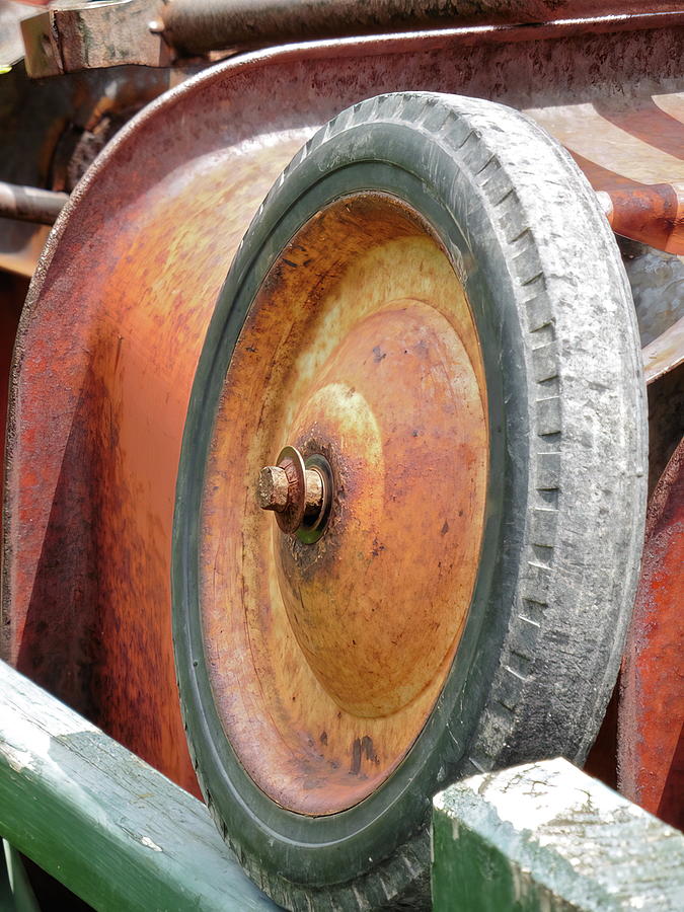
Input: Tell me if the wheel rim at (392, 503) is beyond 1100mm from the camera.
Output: no
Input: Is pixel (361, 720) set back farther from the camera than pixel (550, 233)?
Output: yes
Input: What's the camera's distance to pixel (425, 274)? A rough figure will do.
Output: ~563mm
